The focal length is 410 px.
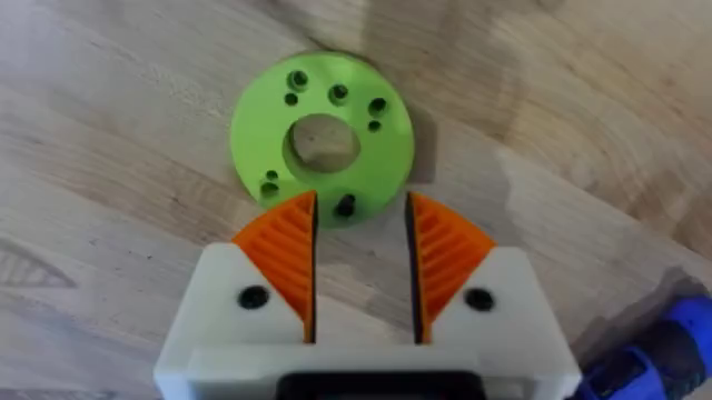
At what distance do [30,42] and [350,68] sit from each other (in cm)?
15.4

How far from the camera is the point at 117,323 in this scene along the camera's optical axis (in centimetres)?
27.0

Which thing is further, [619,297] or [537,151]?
[619,297]

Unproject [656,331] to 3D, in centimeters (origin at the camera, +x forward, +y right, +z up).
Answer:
(25.2, 18.3, -8.6)

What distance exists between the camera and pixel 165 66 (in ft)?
0.65

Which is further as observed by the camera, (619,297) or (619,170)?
(619,297)

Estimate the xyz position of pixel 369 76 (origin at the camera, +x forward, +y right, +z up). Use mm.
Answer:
(181, 4, 52)

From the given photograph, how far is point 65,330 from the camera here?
0.27 m

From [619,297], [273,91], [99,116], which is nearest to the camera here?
[273,91]

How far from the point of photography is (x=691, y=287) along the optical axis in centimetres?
25.7

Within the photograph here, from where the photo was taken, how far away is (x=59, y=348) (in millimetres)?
280

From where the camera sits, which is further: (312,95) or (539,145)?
(539,145)

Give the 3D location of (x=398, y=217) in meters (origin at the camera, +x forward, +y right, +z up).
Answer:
(0.235, 0.022, -0.014)

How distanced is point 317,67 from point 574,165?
0.15 metres

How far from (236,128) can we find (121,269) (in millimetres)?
132

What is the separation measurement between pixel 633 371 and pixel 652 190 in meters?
0.11

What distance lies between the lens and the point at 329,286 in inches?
10.10

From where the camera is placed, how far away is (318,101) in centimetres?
18.5

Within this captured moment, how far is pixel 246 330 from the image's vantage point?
5.27 inches

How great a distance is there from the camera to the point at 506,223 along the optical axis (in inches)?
9.33

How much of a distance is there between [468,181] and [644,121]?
0.307 ft

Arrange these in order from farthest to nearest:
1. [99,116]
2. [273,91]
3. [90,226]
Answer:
[90,226]
[99,116]
[273,91]

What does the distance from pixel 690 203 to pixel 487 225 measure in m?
0.11
